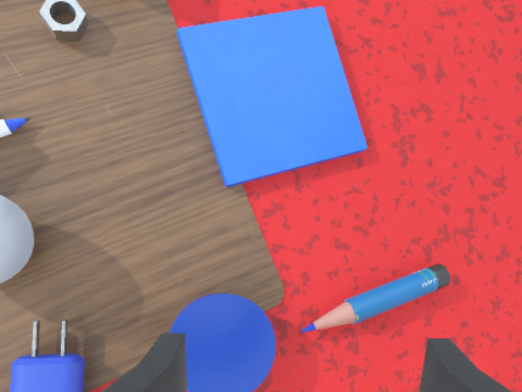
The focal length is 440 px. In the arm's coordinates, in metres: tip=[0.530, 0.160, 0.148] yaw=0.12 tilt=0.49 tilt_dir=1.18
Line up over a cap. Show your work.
Cap: pixel (225, 346)
Spot straight below the gripper: (240, 330)
Error right in the picture ≈ -0.008 m
Error up in the picture ≈ -0.008 m
Picture right, in the arm's axes = (cos(yaw), sin(yaw)) = (cos(0.12), sin(0.12)) = (0.993, 0.120)
Picture up, in the arm's axes = (-sin(yaw), cos(yaw)) = (-0.120, 0.993)
Move = error right · picture right + error up · picture up = -0.008 · (0.993, 0.120) + (-0.008) · (-0.120, 0.993) = (-0.007, -0.009) m
New position = tip + move = (0.530, 0.160) + (-0.007, -0.009) = (0.523, 0.151) m
Length of the move = √((-0.007)² + (-0.009)²) = 0.011 m
Already lined up (within 0.02 m)? 0.011 < 0.02, so yes
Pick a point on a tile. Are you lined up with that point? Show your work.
Tile: pixel (271, 93)
Spot straight below the gripper: (240, 330)
Error right in the picture ≈ 0.017 m
Error up in the picture ≈ 0.138 m
Picture right, in the arm's axes = (cos(yaw), sin(yaw)) = (cos(0.12), sin(0.12)) = (0.993, 0.120)
Picture up, in the arm's axes = (-sin(yaw), cos(yaw)) = (-0.120, 0.993)
Move = error right · picture right + error up · picture up = 0.017 · (0.993, 0.120) + 0.138 · (-0.120, 0.993) = (0.000, 0.139) m
New position = tip + move = (0.530, 0.160) + (0.000, 0.139) = (0.530, 0.299) m
Length of the move = √(0.000² + 0.139²) = 0.139 m
Lined up (within 0.02 m)? 0.139 ≥ 0.02, so no
